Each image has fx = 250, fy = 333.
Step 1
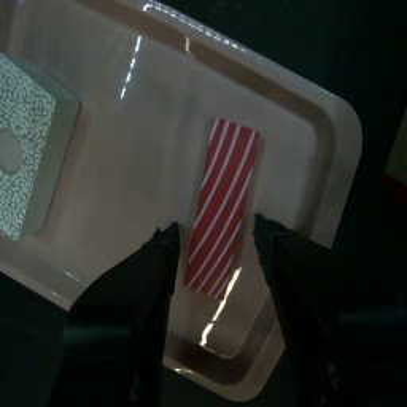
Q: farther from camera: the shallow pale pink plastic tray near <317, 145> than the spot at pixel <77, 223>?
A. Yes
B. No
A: B
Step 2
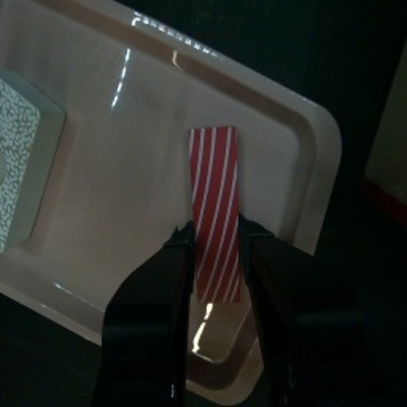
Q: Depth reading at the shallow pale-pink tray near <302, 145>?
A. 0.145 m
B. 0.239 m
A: A
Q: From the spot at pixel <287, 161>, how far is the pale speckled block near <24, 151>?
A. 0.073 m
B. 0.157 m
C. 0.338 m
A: B
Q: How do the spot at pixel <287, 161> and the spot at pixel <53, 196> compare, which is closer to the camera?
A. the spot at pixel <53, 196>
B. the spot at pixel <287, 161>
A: B
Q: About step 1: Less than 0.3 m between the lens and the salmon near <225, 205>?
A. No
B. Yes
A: B
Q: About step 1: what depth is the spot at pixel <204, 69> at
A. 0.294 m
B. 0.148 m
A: B
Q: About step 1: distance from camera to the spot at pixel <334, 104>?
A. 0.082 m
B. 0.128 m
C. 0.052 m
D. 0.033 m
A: B
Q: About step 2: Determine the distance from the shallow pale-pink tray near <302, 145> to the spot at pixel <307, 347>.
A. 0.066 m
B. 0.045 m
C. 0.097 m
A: C
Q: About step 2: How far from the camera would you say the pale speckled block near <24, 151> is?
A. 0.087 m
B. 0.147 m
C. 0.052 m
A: B
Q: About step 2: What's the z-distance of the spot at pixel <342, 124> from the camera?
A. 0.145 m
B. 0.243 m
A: A
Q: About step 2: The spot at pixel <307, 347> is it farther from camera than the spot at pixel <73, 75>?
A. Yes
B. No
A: B
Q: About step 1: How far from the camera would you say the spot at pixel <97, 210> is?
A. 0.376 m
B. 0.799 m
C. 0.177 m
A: C
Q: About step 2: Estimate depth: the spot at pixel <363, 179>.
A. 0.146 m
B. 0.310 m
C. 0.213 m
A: A
